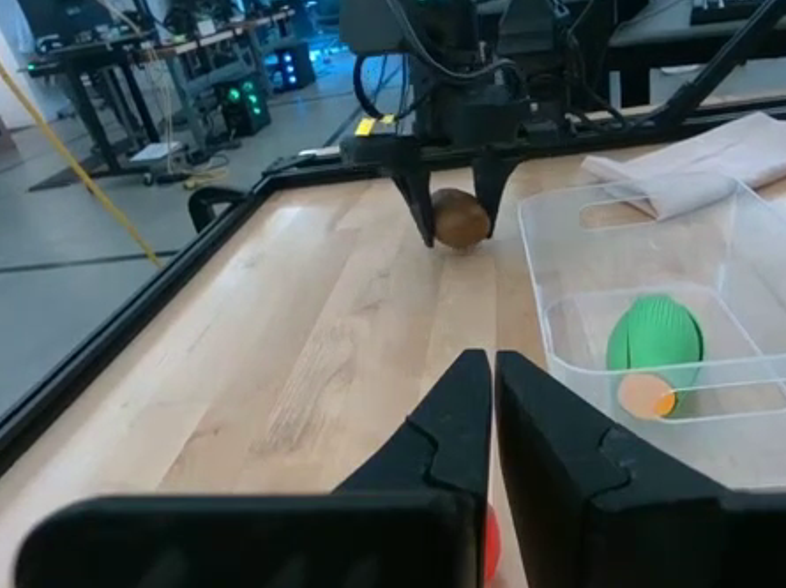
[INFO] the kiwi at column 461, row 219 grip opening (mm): 49
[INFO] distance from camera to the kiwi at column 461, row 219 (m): 0.487
